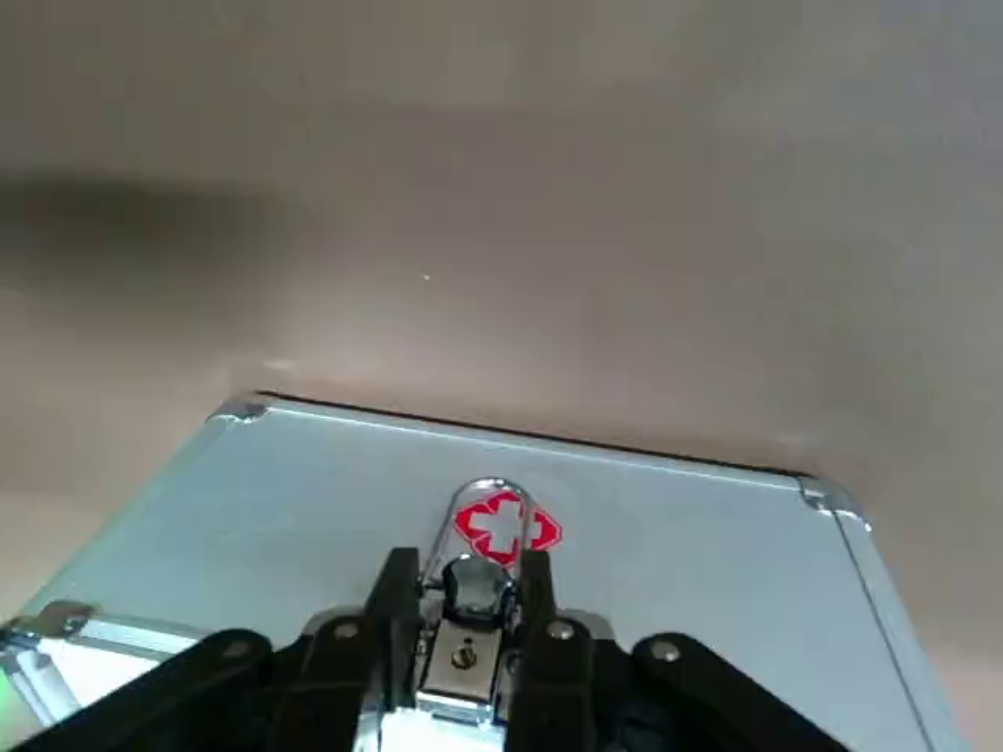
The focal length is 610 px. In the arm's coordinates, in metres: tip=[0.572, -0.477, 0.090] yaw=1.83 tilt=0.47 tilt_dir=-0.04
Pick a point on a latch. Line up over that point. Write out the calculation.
Latch: pixel (472, 602)
Spot straight below the gripper: (472, 581)
Gap right in the picture ≈ 0.001 m
Gap up in the picture ≈ 0.002 m
Picture right, in the arm's axes = (cos(yaw), sin(yaw)) = (cos(1.83), sin(1.83)) = (-0.256, 0.967)
Picture up, in the arm's axes = (-sin(yaw), cos(yaw)) = (-0.967, -0.256)
Move = gap right × picture right + gap up × picture up = 0.001 × (-0.256, 0.967) + 0.002 × (-0.967, -0.256) = (-0.002, 0.000) m
Target = tip + move = (0.572, -0.477) + (-0.002, 0.000) = (0.570, -0.477) m
Distance to move = √((-0.002)² + 0.000²) = 0.002 m
Lined up to begin with (within 0.02 m)? 0.002 < 0.02, so yes
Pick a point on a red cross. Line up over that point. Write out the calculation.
Red cross: pixel (505, 528)
Spot straight below the gripper: (472, 581)
Gap right in the picture ≈ 0.004 m
Gap up in the picture ≈ -0.013 m, ignoring height (the point only appears above the landing spot because of the viewpoint)
Picture right, in the arm's axes = (cos(yaw), sin(yaw)) = (cos(1.83), sin(1.83)) = (-0.256, 0.967)
Picture up, in the arm's axes = (-sin(yaw), cos(yaw)) = (-0.967, -0.256)
Move = gap right × picture right + gap up × picture up = 0.004 × (-0.256, 0.967) + (-0.013) × (-0.967, -0.256) = (0.012, 0.007) m
Target = tip + move = (0.572, -0.477) + (0.012, 0.007) = (0.584, -0.470) m
Distance to move = √(0.012² + 0.007²) = 0.014 m
Lined up to begin with (within 0.02 m)? 0.014 < 0.02, so yes
